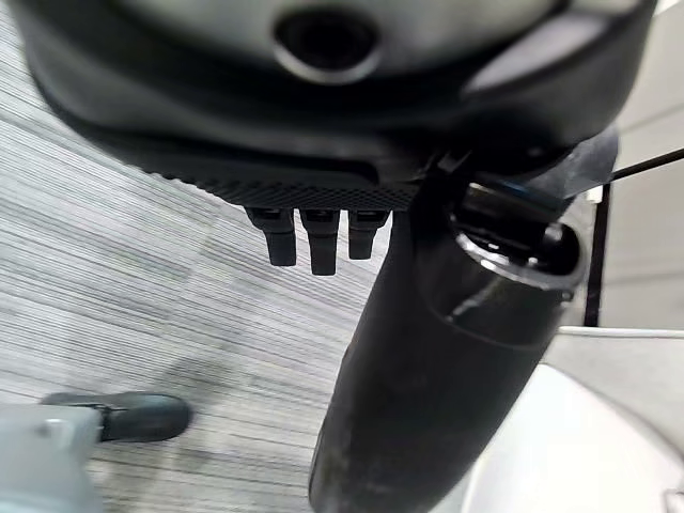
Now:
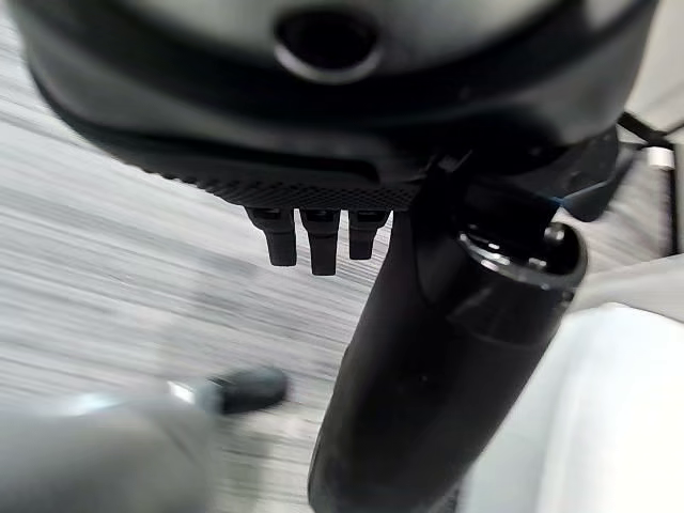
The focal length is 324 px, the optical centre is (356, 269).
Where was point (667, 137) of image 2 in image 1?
hidden
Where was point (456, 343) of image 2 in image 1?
on the gripper
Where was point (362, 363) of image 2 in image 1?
on the gripper
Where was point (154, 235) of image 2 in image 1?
[74, 229]
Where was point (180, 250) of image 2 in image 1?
[103, 248]
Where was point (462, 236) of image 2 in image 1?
on the gripper
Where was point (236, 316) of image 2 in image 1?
[165, 325]
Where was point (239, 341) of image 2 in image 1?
[166, 351]
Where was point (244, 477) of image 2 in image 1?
[160, 490]
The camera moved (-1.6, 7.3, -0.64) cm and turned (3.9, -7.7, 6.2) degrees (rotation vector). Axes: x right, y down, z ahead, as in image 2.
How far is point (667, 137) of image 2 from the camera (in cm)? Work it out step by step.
Same point in image 1: hidden, so can't triangulate
Depth by eye ≈ 102.5 cm
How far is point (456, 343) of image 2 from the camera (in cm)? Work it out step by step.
Same point in image 1: it moves with the camera, so can't triangulate
Depth by eye ≈ 6.9 cm
